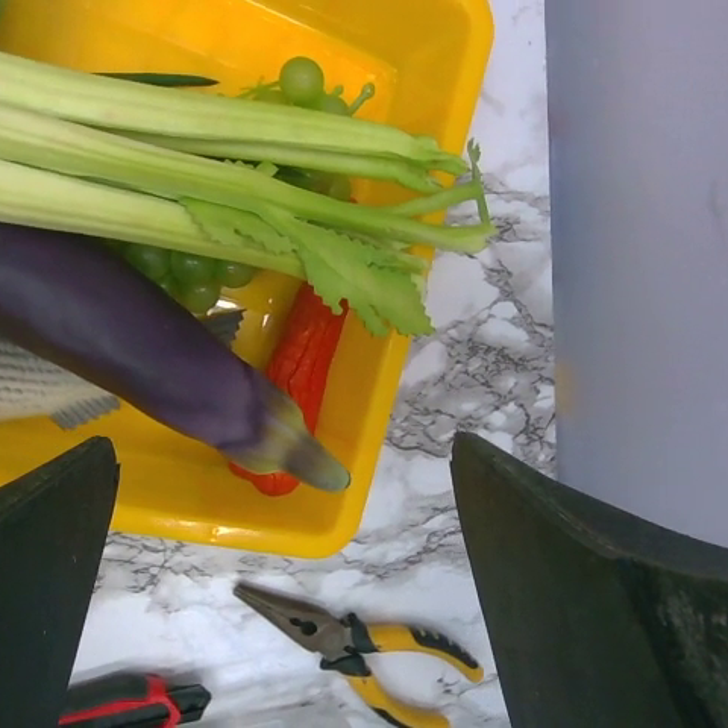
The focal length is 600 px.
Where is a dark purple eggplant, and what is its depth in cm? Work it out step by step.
Location: (53, 291)
Edge pixels: (77, 374), (134, 268)
Apparent size = √((134 − 77)² + (374 − 268)²) = 120 px
Real size ≈ 4.2 cm
Depth = focal length × real size ÷ apparent size = 600 × 4.2 ÷ 120 = 21.0 cm
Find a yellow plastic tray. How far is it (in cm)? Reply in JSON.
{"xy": [420, 49], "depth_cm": 26.5}
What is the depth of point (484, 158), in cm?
32.5
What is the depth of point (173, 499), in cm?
24.1
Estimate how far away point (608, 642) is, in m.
0.071
